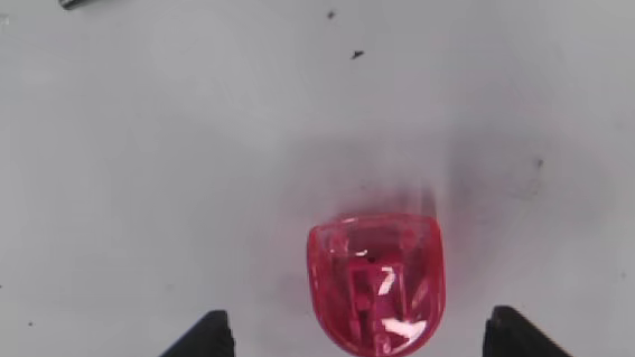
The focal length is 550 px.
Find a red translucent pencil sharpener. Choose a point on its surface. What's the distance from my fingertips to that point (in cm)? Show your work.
Where the fingertips would meet: pixel (355, 323), depth ~ 12.1 cm
Red translucent pencil sharpener: pixel (376, 278), depth ~ 14.5 cm
Ahead = object depth - fingertip depth = 14.5 - 12.1 = 2.4 cm
Right of the fingertips ~ 0.6 cm
Down from the fingertips ~ -0.7 cm
Total distance = sqrt(ahead**2 + right**2 + down**2) = sqrt(2.4**2 + 0.6**2 + (-0.7)**2) = 2.6 cm
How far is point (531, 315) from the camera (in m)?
0.167
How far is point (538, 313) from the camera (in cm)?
16.6
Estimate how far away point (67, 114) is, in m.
0.148
